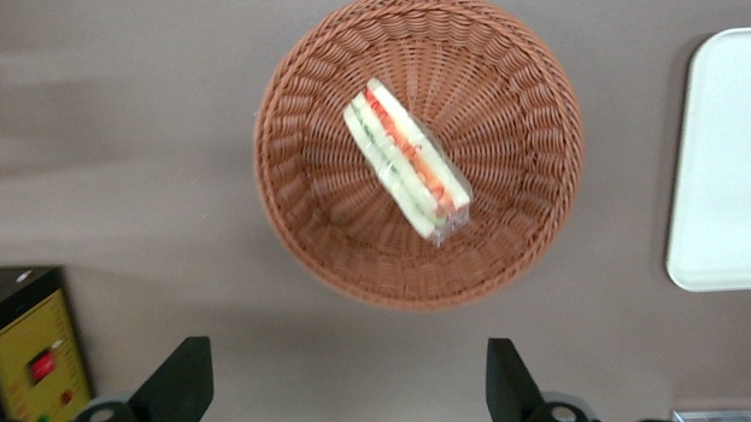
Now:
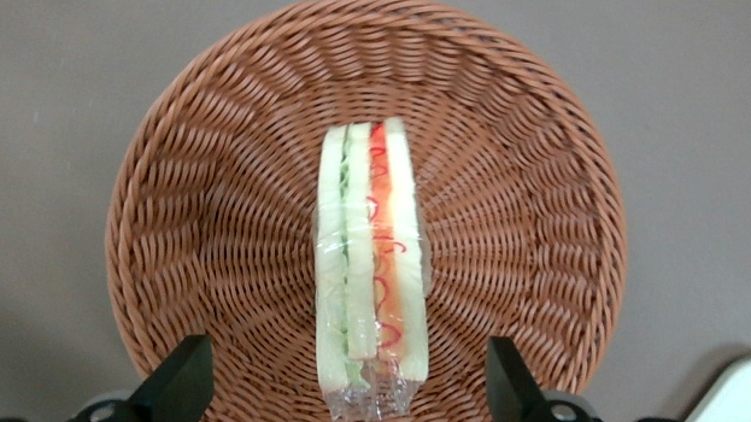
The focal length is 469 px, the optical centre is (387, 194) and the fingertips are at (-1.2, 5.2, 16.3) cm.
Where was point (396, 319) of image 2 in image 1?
[436, 183]
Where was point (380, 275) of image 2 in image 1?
[417, 168]
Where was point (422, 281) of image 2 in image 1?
[440, 157]
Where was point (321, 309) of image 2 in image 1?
[400, 202]
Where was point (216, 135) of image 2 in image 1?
[296, 118]
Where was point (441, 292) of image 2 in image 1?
[470, 168]
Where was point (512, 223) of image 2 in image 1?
[503, 104]
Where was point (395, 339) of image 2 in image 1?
[442, 192]
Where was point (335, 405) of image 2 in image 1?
[436, 239]
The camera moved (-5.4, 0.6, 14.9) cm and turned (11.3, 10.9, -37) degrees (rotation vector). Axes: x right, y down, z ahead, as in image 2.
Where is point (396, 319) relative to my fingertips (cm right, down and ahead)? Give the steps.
Match in image 1: (436, 183)
Lens distortion: small
With the camera's turn undone = (436, 183) rotated by (-11.3, -10.9, 37) degrees = (320, 274)
Shift in x = 320 - 396 = -76 px
Pixels from centre = 320 - 387 = -67 px
Depth = (focal length * move right - pixels from centre * move ahead) / shift = (469 * (-5.4) - (-67) * 14.9) / (-76) = (-2532.6 - (-998.3)) / (-76) = -1534.3 / (-76) = 20.2 cm
Right of the camera = (x - centre x) * depth / focal length = (396 - 387) * 20.2 / 469 = 0.4 cm
Down from the camera = (y - centre y) * depth / focal length = (319 - 194) * 20.2 / 469 = 5.4 cm
Offset = (right, down, depth) - fingertips = (0.4, 5.4, 20.2) - (-1.2, 5.2, 16.3) = (1.6, 0.2, 3.9) cm
Would the fingertips close on that exact spot? no
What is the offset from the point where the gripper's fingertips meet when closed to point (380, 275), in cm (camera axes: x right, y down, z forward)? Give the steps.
Match in image 1: (417, 168)
Lens distortion: small
With the camera's turn undone = (417, 168) rotated by (-11.3, -10.9, 37) degrees = (314, 250)
Shift in x = 314 - 380 = -66 px
Pixels from centre = 314 - 387 = -73 px
Depth = (focal length * move right - pixels from centre * move ahead) / shift = (469 * (-5.4) - (-73) * 14.9) / (-66) = (-2532.6 - (-1087.7)) / (-66) = -1444.9 / (-66) = 21.9 cm
Right of the camera = (x - centre x) * depth / focal length = (380 - 387) * 21.9 / 469 = -0.3 cm
Down from the camera = (y - centre y) * depth / focal length = (275 - 194) * 21.9 / 469 = 3.8 cm
Offset = (right, down, depth) - fingertips = (-0.3, 3.8, 21.9) - (-1.2, 5.2, 16.3) = (0.9, -1.4, 5.6) cm
Would the fingertips close on that exact spot? no
